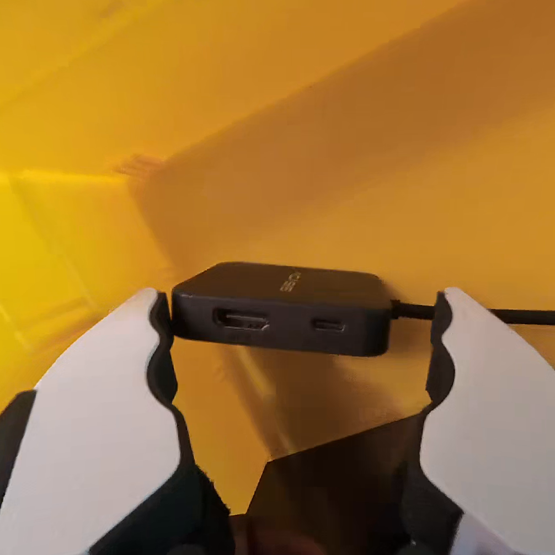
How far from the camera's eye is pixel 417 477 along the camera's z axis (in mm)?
67

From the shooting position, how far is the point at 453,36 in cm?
15.0

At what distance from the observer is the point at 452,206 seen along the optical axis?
0.159 meters

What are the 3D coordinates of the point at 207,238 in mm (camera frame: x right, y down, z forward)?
(-27, -14, 177)

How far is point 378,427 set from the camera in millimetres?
178

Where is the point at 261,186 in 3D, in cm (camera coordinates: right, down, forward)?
(-0.5, -3.3, 17.0)

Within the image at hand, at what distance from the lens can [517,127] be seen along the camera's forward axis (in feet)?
0.494

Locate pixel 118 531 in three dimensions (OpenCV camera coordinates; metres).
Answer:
(-0.022, 0.036, 0.061)

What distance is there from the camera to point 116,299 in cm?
14.7

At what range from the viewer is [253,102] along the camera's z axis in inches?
6.17

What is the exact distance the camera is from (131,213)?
0.573 feet

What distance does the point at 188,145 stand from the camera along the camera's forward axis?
0.557 ft
